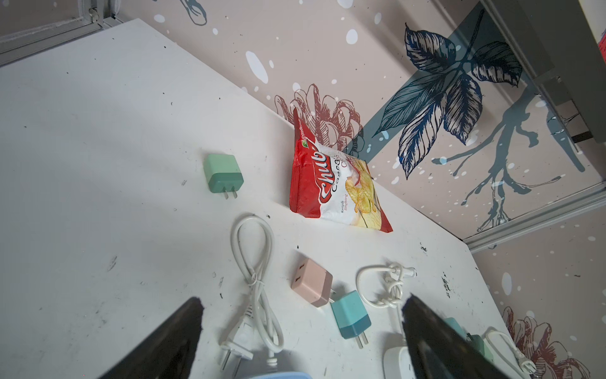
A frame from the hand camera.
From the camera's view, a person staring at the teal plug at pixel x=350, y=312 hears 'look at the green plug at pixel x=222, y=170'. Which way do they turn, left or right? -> left
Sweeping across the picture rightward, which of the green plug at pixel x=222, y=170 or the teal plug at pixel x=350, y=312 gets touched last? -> the teal plug
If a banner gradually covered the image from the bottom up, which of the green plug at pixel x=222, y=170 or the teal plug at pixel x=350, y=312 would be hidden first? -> the teal plug
